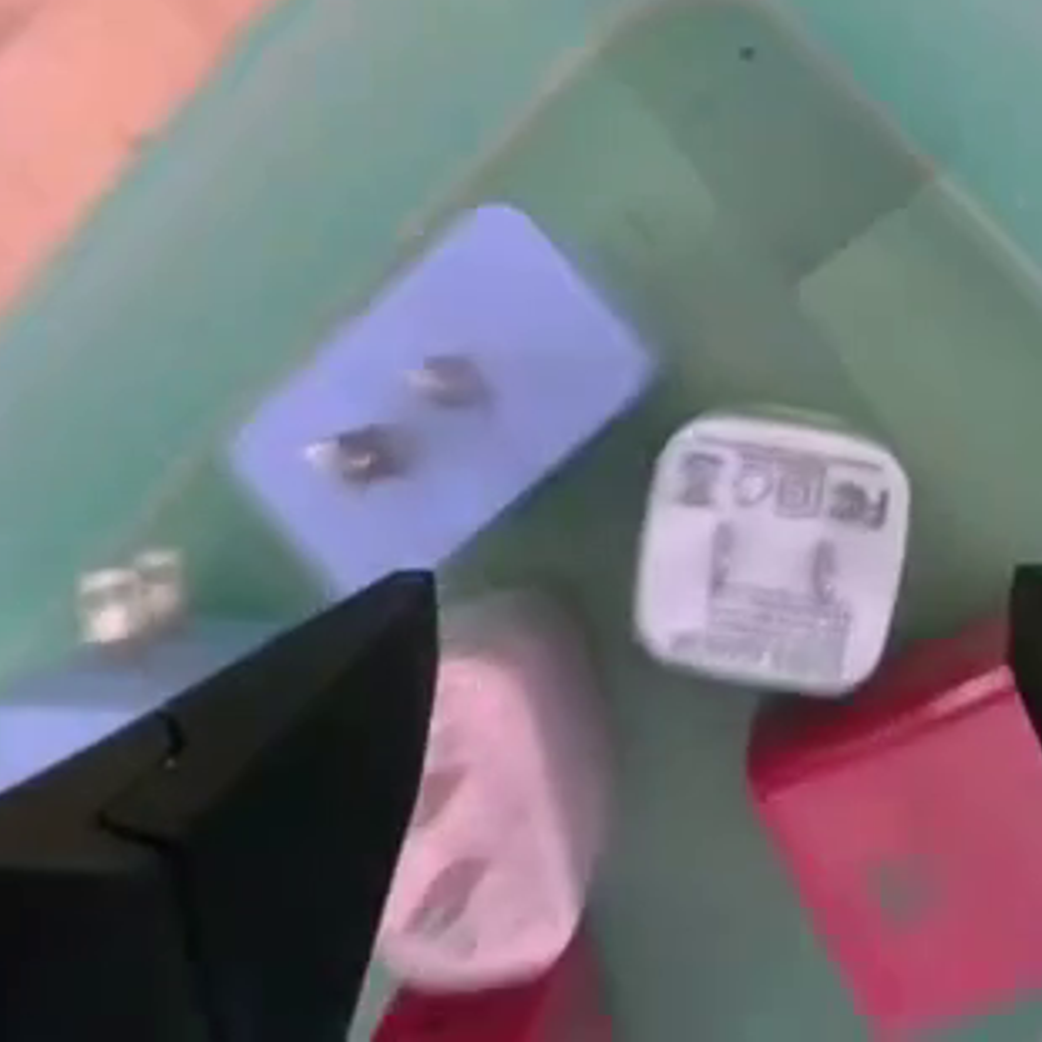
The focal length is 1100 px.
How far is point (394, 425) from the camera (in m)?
0.123
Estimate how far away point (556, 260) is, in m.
0.120
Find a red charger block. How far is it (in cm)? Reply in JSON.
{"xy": [963, 895], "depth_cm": 14.9}
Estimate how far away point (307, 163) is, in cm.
18.0
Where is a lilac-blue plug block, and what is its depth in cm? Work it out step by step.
Position in the image: (492, 314)
Edges: (287, 535), (581, 279)
Size in pixels = √((581 - 287)² + (535 - 279)²) = 390 px
Physical size ≈ 4.5 cm
Depth = focal length · physical size / size in pixels = 1100 · 4.5 / 390 = 12.7 cm
